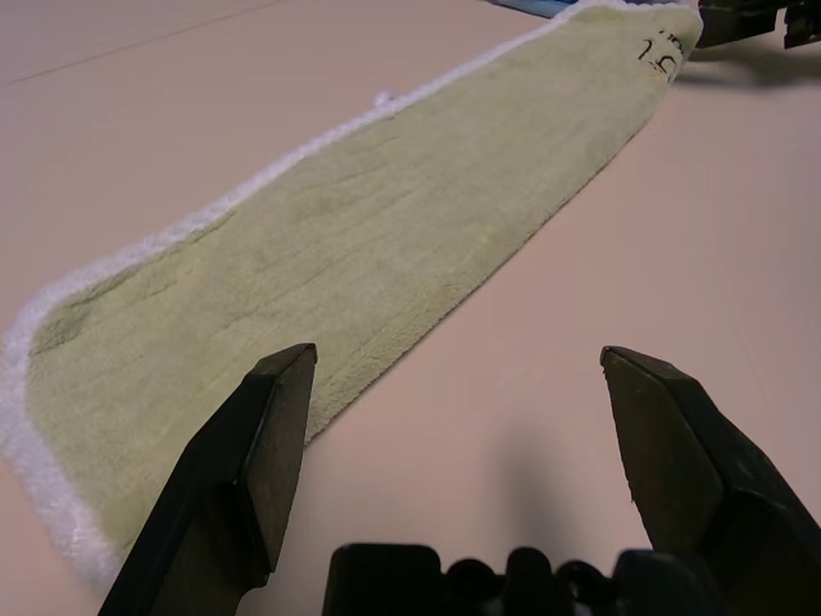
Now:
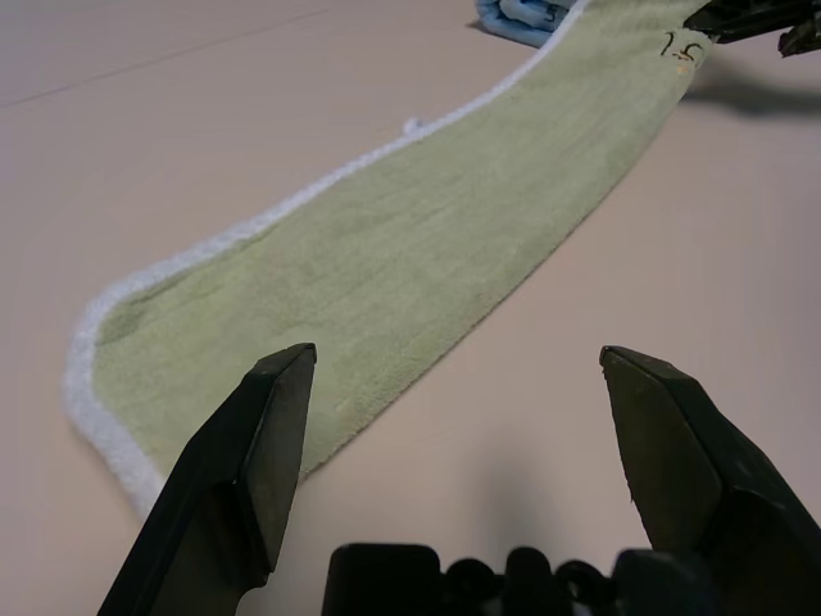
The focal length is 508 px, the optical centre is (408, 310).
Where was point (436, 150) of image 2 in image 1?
[407, 128]
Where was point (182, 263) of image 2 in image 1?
[130, 257]
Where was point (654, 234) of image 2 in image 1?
[637, 215]
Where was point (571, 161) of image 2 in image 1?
[550, 137]
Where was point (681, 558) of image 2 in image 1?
on the gripper
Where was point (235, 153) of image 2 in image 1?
[193, 135]
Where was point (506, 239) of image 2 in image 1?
[477, 224]
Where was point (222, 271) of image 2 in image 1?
[173, 265]
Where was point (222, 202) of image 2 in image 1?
[177, 189]
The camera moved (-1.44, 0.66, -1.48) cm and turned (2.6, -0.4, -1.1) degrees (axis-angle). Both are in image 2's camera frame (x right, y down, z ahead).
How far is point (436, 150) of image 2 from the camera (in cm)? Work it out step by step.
Same point in image 1: (407, 128)
Lens distortion: small
With the camera's turn undone = (407, 128) rotated by (-2.6, 0.4, 1.1) degrees = (414, 154)
Shift in x = 414 - 436 = -22 px
Pixels from centre = 414 - 408 = 6 px
Depth = (focal length × move right - pixels from centre × move ahead) / shift = (508 × (-1.44) - 6 × (-1.48)) / (-22) = (-731.52 - (-8.88)) / (-22) = -722.64 / (-22) = 32.8 cm
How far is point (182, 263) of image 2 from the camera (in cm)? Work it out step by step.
Same point in image 1: (130, 257)
Lens distortion: small
With the camera's turn undone = (130, 257) rotated by (-2.6, 0.4, 1.1) degrees = (137, 275)
Shift in x = 137 - 182 = -45 px
Pixels from centre = 137 - 408 = -271 px
Depth = (focal length × move right - pixels from centre × move ahead) / shift = (508 × (-1.44) - (-271) × (-1.48)) / (-45) = (-731.52 - 401.08) / (-45) = -1132.6 / (-45) = 25.2 cm
